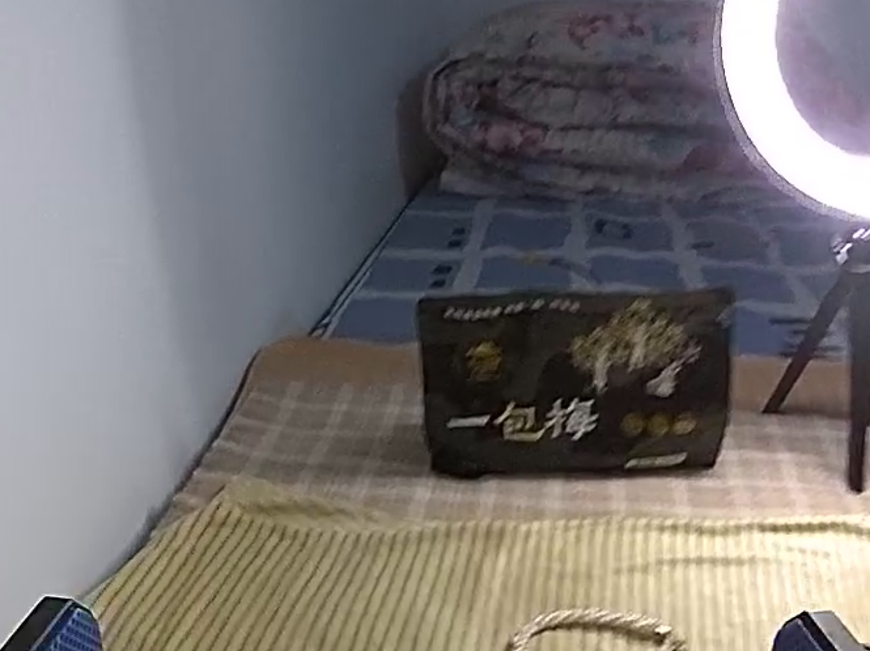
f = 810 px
How far do you reckon the black snack bag seen at 539,384 is from the black tripod seen at 852,289, in centimeters? Leave out the unit. -> 26.4
How long is the black snack bag, as best you can tell, in centimeters? Leave out the unit. -> 23.6
